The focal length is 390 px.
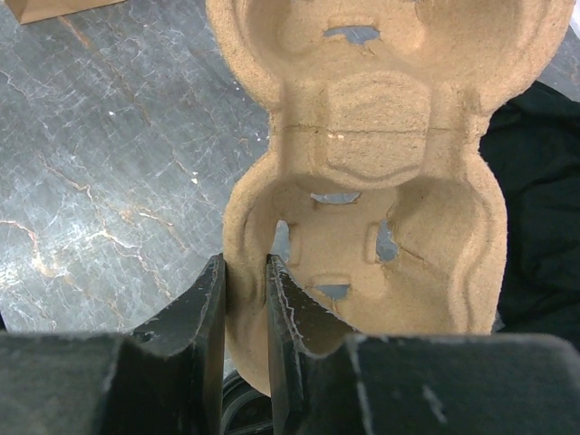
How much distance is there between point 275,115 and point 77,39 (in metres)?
0.38

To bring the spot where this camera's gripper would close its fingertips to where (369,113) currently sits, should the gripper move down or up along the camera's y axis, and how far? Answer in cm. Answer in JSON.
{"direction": "up", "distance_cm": 5.0}

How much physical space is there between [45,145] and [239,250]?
331 millimetres

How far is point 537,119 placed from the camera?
40.8 cm

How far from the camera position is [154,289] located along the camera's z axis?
35.6 centimetres

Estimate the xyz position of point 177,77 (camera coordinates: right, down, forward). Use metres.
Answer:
(-0.119, -0.148, 0.403)

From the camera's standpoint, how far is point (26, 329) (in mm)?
327

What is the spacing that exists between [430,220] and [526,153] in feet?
0.98

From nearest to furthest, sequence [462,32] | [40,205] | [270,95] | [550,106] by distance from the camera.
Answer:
[270,95] → [462,32] → [40,205] → [550,106]

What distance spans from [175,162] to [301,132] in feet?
0.93

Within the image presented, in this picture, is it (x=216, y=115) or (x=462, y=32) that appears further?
(x=216, y=115)

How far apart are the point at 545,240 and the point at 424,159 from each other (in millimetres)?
297

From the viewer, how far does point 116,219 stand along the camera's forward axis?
0.36 meters

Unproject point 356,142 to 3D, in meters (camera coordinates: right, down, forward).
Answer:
(0.021, -0.024, 0.128)

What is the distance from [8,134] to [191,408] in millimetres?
413

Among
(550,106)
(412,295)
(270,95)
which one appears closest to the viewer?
(270,95)

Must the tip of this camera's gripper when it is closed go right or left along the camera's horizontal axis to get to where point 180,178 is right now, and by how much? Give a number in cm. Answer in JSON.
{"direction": "left", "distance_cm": 9.3}

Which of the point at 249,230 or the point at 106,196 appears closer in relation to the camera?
the point at 249,230

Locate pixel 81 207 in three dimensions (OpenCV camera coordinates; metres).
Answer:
(-0.201, -0.010, 0.358)

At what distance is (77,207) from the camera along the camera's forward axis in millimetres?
357

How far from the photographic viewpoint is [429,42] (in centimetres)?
15.2

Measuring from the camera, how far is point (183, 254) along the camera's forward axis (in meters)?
0.37

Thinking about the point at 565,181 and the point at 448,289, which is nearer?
the point at 448,289

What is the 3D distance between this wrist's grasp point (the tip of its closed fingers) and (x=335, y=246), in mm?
48

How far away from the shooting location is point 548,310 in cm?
38.2

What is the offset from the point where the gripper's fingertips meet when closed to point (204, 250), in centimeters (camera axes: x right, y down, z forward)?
(-6.6, 1.5, 22.3)

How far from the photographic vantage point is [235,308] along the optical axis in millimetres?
137
